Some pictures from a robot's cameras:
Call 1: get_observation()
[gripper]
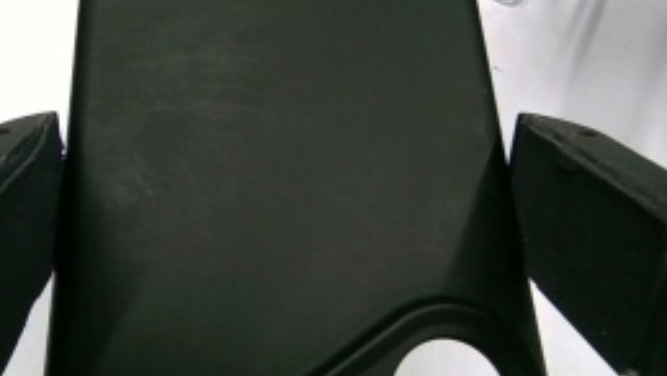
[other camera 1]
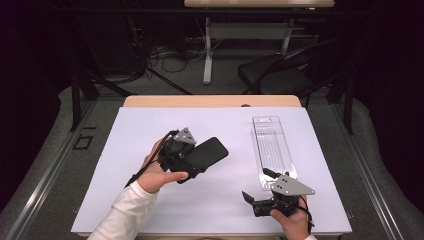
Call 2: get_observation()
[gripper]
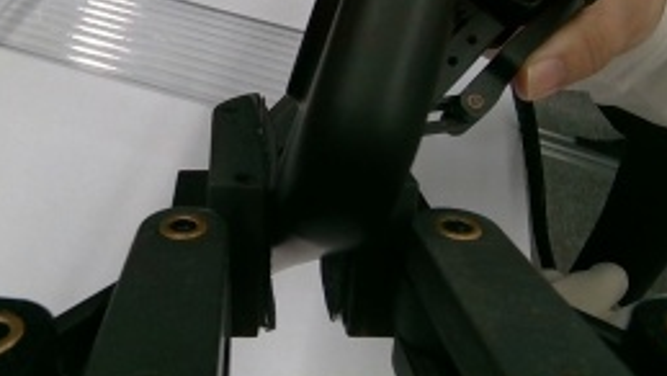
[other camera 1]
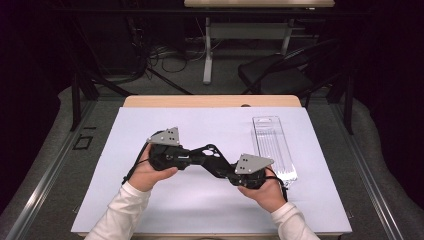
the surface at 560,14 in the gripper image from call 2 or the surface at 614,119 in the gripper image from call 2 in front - the surface at 560,14 in the gripper image from call 2
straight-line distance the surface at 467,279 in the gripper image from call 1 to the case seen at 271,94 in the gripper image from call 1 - 4.1 centimetres
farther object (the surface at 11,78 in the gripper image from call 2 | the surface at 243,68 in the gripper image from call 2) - the surface at 243,68 in the gripper image from call 2
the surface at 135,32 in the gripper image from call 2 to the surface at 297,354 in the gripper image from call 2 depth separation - 10.3 centimetres
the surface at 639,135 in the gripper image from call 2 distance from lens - 43.1 centimetres
